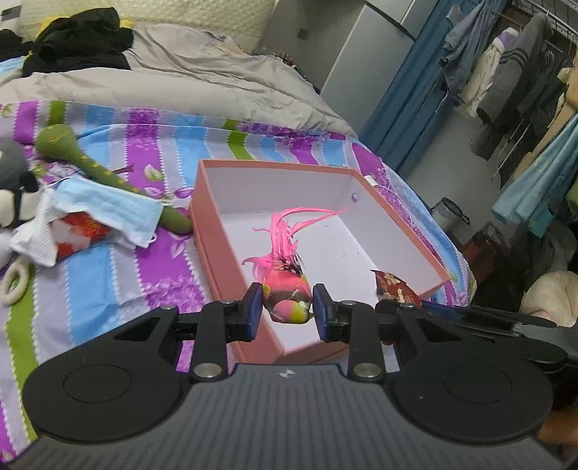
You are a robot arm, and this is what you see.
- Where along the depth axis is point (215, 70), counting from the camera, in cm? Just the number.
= 85.9
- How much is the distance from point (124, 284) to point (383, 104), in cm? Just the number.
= 254.1
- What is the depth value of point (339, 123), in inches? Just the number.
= 40.1
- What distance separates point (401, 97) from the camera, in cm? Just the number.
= 212.2
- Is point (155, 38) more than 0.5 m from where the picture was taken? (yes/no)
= yes
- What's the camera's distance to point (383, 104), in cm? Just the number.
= 224.3
